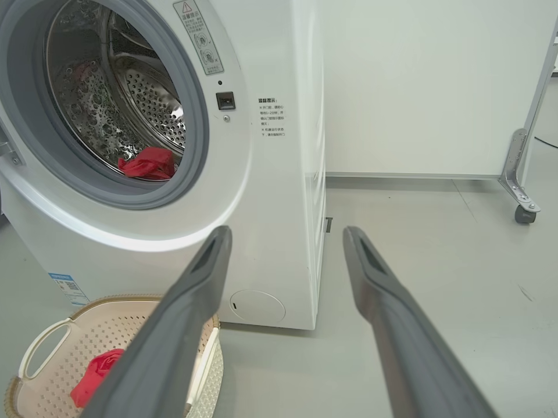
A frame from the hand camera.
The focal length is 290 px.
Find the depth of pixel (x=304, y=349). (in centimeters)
approximately 54.6 centimeters
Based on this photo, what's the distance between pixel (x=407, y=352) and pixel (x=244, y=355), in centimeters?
approximately 55.1 centimeters
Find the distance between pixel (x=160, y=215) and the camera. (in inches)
approximately 18.6 inches
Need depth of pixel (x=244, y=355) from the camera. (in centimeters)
approximately 54.5 centimeters
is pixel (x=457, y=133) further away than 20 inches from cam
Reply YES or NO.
YES
